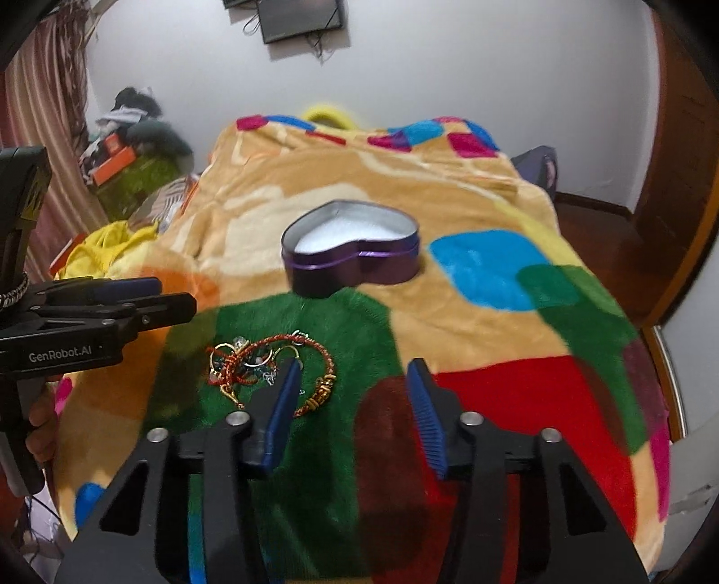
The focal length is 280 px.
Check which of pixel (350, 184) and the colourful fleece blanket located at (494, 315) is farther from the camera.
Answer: pixel (350, 184)
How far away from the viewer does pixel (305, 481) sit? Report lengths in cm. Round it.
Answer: 10 cm
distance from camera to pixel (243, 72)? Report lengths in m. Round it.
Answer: 1.03 m
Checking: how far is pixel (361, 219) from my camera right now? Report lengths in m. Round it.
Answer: 0.24 m
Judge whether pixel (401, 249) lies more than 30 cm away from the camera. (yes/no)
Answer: no
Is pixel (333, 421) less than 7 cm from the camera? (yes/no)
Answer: no
